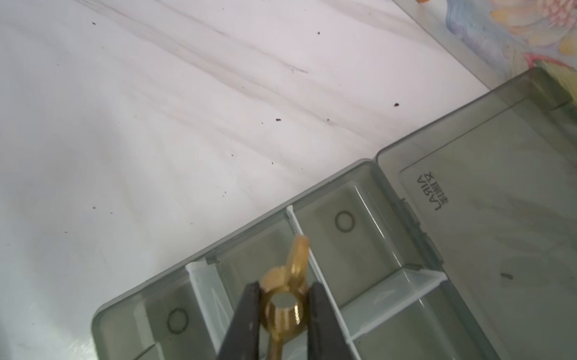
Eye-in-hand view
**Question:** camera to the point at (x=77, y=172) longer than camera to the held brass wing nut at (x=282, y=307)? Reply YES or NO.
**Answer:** YES

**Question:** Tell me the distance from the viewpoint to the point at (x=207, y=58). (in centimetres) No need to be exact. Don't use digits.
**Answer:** Twenty-five centimetres

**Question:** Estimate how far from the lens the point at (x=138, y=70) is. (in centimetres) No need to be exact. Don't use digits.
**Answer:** Twenty-five centimetres

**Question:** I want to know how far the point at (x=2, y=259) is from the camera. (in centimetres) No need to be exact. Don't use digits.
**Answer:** Twenty-one centimetres

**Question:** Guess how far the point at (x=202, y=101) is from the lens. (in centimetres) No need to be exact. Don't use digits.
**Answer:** Twenty-four centimetres

